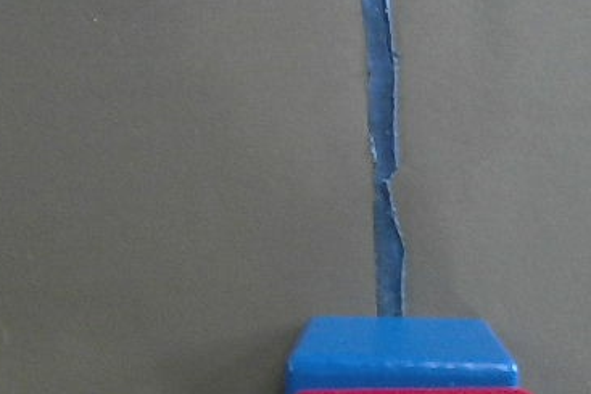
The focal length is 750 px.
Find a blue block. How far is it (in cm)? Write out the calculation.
Location: (388, 351)
Edge pixels: (289, 361), (503, 346)
Apparent span = sqrt((503 - 289)**2 + (361 - 346)**2) = 215 px
Real span ~ 5.1 cm
Distance = focal length * real span / apparent span = 750 * 5.1 / 215 = 17.8 cm
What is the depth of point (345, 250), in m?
0.212
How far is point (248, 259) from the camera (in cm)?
21.2
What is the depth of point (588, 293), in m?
0.211
